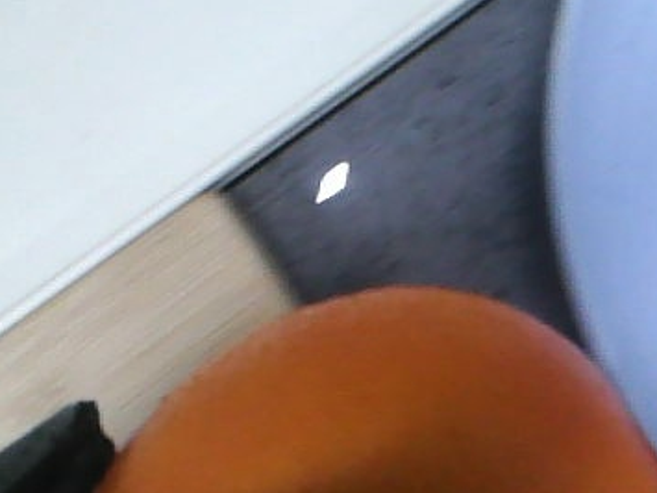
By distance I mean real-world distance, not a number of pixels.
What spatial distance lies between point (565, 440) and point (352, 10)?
15.7cm

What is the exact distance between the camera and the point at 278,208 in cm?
21.2

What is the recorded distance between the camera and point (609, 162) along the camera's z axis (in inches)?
7.89

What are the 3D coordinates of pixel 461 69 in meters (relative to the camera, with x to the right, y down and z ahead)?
(0.032, -0.042, 0.215)

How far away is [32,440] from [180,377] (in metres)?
0.089

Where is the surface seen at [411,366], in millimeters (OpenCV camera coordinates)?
(8, 12, 89)

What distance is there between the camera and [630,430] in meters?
0.092

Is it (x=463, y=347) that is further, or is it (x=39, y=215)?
(x=39, y=215)

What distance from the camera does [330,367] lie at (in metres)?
0.091

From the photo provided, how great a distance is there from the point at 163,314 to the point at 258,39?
0.237ft

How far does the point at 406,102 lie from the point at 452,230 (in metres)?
0.033

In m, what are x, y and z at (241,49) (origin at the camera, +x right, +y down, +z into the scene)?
(-0.020, -0.047, 0.222)

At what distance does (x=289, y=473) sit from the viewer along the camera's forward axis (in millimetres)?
83

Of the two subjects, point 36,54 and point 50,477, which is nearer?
point 50,477

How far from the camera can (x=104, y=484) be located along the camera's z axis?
3.93 inches

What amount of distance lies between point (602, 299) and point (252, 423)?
0.125 metres

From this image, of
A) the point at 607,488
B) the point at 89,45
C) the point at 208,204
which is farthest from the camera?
the point at 89,45

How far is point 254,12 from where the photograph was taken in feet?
0.737

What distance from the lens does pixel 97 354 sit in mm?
192

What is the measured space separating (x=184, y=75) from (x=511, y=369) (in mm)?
153

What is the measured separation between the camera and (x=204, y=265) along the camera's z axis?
194 millimetres

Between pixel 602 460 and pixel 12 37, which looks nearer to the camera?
pixel 602 460

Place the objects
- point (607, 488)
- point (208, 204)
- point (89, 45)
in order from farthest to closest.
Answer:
point (89, 45)
point (208, 204)
point (607, 488)
